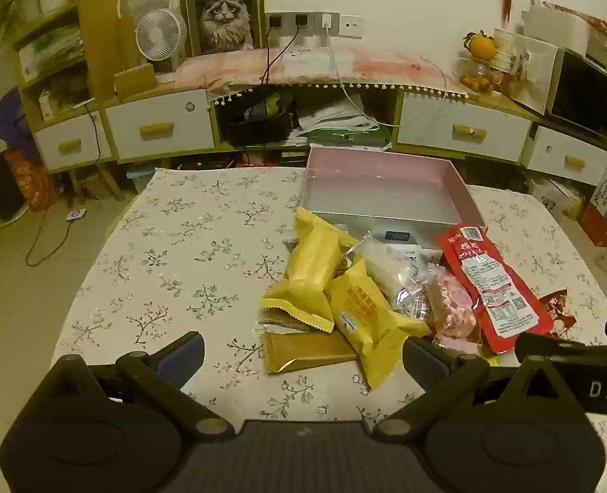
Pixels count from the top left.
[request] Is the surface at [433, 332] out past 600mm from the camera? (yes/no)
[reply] No
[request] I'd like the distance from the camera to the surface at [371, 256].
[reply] 336mm
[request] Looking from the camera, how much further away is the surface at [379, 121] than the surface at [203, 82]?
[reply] 144mm
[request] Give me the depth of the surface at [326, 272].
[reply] 293mm
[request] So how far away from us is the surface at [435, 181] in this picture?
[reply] 532mm
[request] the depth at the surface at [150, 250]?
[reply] 389mm
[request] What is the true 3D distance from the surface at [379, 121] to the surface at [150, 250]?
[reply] 803mm
